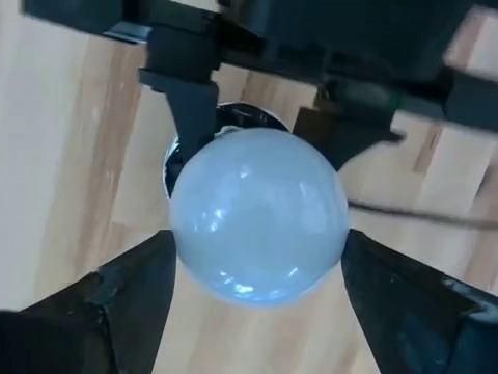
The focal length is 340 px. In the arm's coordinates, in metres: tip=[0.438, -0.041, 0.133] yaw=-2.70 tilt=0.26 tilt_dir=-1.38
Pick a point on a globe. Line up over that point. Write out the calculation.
Globe: at (257, 212)
Going straight down, the gripper lands at: (260, 245)
Offset right in the image ≈ -0.003 m
Offset up in the image ≈ 0.013 m
Image right, in the arm's axes = (cos(yaw), sin(yaw)) = (cos(-2.70), sin(-2.70)) = (-0.904, -0.427)
Image up, in the arm's axes = (-sin(yaw), cos(yaw)) = (0.427, -0.904)
Move = offset right × image right + offset up × image up = -0.003 × (-0.904, -0.427) + 0.013 × (0.427, -0.904) = (0.008, -0.010) m
Goal = tip + move = (0.438, -0.041) + (0.008, -0.010) = (0.446, -0.051) m
Length of the move = √(0.008² + (-0.010)²) = 0.013 m
Lined up to begin with (within 0.02 m)? 0.013 < 0.02, so yes
